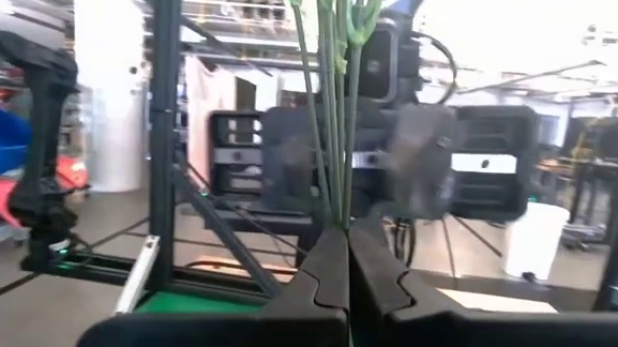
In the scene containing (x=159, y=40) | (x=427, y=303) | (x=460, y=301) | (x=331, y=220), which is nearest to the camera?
(x=427, y=303)

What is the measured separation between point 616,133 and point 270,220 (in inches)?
155.22

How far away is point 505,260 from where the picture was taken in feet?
9.639

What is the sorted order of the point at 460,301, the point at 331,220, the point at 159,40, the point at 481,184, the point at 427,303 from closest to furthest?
the point at 427,303, the point at 331,220, the point at 481,184, the point at 159,40, the point at 460,301

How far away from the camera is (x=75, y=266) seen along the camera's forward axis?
0.651m

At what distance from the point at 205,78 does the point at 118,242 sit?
2086mm

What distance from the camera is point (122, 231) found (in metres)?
2.929

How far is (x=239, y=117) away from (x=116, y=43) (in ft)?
14.277

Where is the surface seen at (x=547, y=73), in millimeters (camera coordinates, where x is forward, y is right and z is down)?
(3780, 2630, -1102)

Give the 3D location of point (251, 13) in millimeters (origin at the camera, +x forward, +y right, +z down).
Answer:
(4295, -711, -1967)

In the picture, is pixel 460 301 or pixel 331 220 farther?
pixel 460 301

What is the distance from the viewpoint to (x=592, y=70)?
3733mm

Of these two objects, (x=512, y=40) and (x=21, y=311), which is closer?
(x=21, y=311)

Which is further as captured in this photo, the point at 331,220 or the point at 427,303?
the point at 331,220

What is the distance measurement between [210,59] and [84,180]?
88.28 inches

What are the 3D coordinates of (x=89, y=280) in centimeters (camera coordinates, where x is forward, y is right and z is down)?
(63.4, -40.6, 19.7)

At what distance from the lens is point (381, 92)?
208 millimetres

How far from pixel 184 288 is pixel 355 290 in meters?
0.605

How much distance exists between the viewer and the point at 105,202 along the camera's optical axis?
365.5cm

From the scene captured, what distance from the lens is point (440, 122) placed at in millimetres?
176

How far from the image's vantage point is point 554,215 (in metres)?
2.709

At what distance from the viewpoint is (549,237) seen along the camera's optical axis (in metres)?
2.737

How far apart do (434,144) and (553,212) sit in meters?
3.171
